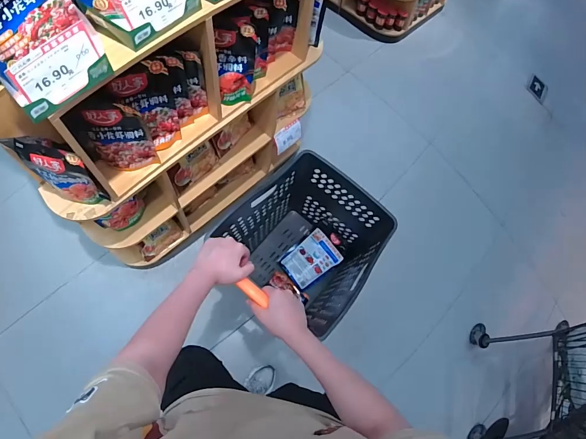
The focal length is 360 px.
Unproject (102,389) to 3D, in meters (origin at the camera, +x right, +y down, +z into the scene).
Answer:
(-0.171, 0.171, 0.282)

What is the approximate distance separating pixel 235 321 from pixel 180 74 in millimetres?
1054

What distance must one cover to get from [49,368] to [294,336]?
4.232 feet

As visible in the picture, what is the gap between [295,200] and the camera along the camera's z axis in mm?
1459

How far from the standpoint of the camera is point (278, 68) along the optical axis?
102.6cm

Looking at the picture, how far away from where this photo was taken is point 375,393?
1.423ft

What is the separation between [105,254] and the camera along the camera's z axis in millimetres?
1388

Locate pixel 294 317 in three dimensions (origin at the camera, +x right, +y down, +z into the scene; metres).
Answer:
(0.008, 0.156, 0.567)

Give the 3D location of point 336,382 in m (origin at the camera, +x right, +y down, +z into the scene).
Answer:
(0.072, 0.220, 0.456)

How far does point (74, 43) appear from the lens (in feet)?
1.400

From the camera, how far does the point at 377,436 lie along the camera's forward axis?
0.376 meters

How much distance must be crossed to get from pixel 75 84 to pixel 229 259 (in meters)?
0.394

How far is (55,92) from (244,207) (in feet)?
2.016

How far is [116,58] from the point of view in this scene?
1.713 ft

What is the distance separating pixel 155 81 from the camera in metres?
0.711

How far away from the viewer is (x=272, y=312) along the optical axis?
0.577m

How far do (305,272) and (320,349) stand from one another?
900 millimetres
